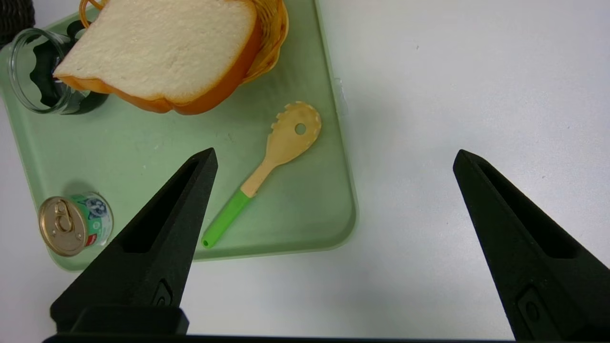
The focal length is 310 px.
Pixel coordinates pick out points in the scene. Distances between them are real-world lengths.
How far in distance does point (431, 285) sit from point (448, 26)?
0.669 ft

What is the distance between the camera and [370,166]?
0.26 m

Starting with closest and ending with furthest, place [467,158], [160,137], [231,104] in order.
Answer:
1. [467,158]
2. [231,104]
3. [160,137]

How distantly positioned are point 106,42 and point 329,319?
0.29 m

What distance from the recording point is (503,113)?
0.22 metres

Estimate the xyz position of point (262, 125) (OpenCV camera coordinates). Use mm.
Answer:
(-40, -43, 278)

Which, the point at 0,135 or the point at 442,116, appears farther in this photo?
the point at 0,135

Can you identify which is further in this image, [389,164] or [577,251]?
[389,164]

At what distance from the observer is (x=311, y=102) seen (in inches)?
10.29

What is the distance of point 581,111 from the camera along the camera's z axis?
210 millimetres

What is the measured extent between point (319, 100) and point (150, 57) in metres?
0.13

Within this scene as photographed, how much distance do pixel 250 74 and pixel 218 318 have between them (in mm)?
254

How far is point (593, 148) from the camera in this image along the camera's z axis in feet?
0.69

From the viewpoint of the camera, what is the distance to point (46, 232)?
33.0cm

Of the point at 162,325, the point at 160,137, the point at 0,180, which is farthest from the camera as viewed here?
the point at 0,180

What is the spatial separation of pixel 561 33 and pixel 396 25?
10.9cm

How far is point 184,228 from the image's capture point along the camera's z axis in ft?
0.29

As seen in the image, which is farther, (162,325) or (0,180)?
(0,180)

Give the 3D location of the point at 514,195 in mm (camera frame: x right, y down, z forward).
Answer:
(61, 6, 90)

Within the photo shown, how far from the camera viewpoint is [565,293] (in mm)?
63

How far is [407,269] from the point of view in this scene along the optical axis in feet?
0.85

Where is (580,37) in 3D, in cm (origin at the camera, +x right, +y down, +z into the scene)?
(18.2, -9.1, 20.5)

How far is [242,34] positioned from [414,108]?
139 mm
